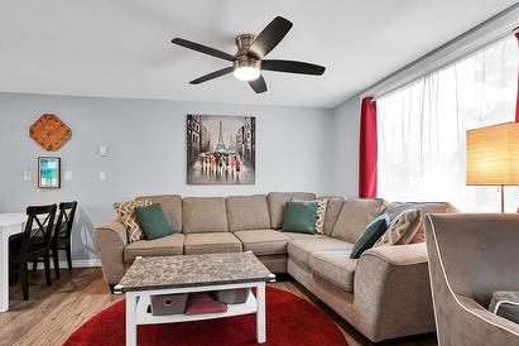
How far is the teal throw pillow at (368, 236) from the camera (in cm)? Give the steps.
Edges: (388, 214), (352, 258)
Actual size ≈ 42.1 cm
Size in pixels = √((388 - 352)² + (258 - 214)²) = 57 px
Focal length ≈ 260 px
Depth = focal length · actual size / size in pixels = 260 · 42.1 / 57 = 192.0 cm
